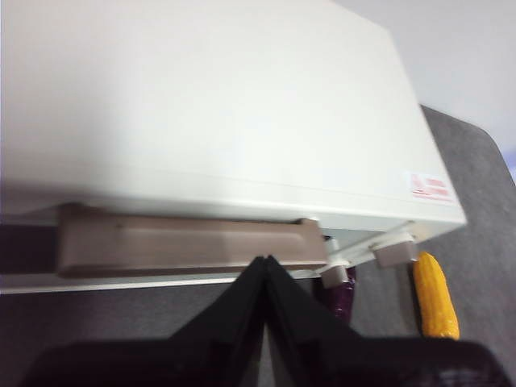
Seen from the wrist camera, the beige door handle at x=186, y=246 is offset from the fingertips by 3.6 centimetres left.
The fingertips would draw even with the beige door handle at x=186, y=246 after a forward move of 4.3 centimetres.
